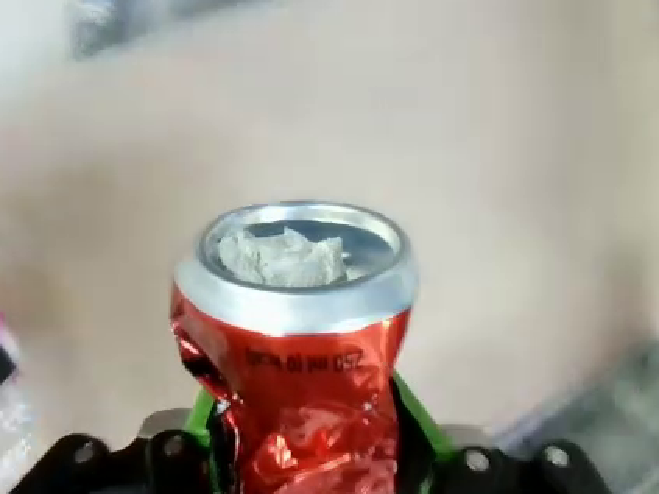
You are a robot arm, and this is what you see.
camera to the red can @ (x=306, y=379) distance pls
[a] 10.1 centimetres [b] 5.7 centimetres
Answer: [a]
Does point (x=0, y=197) appear closer to the camera than point (x=623, y=454) in this picture?
[a] No [b] Yes
Answer: [b]
Who's farther from the camera here, point (x=496, y=289) or point (x=260, y=351)?
[a] point (x=496, y=289) [b] point (x=260, y=351)
Answer: [a]
camera to point (x=518, y=128) distance pls
[a] 53.0 centimetres [b] 30.4 centimetres [c] 92.1 centimetres
Answer: [b]
How far off is point (x=625, y=282) from whoever took this picture?
[a] 71.8 centimetres [b] 36.5 centimetres [c] 51.2 centimetres [d] 26.1 centimetres
Answer: [b]
